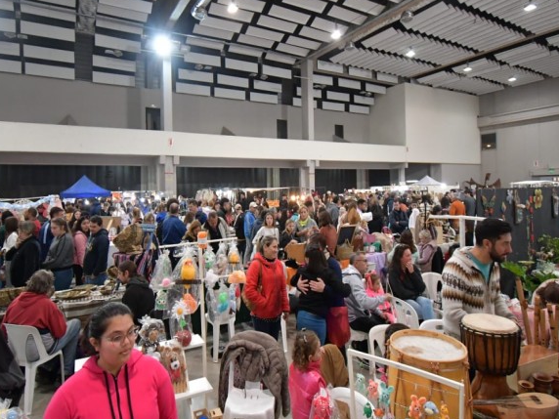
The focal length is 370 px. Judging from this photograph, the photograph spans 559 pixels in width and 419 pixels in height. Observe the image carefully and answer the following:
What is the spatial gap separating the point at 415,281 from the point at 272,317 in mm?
1603

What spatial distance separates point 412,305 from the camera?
388 cm

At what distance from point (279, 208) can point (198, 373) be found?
6.07 meters

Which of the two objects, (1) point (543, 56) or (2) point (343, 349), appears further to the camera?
(1) point (543, 56)

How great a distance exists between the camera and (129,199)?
10292 mm

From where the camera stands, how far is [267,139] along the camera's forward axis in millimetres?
14365

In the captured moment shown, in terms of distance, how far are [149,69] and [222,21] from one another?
16.2 feet

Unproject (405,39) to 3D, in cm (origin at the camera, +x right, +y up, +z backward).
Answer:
(433, 594, -1269)

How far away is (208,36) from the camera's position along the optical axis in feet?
37.6

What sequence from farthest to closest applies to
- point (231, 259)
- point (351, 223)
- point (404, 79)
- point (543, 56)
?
point (404, 79), point (543, 56), point (351, 223), point (231, 259)

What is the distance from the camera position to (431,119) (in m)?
19.9

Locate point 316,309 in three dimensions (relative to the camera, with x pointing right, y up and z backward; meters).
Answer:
(0.28, -0.77, -2.95)

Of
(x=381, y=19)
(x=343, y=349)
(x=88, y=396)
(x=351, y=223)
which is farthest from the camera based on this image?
(x=381, y=19)

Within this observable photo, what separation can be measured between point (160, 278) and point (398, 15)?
10.3 metres

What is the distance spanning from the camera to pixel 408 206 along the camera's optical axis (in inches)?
416

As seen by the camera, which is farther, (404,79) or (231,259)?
(404,79)

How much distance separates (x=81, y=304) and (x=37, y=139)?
830cm

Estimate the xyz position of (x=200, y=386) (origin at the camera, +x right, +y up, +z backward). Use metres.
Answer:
(-0.52, -1.15, -2.44)

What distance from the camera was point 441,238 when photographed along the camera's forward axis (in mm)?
6830

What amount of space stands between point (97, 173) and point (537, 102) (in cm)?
2180

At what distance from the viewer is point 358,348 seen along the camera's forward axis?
3850 mm

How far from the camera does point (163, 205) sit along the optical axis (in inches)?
376

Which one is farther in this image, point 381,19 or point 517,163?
point 517,163
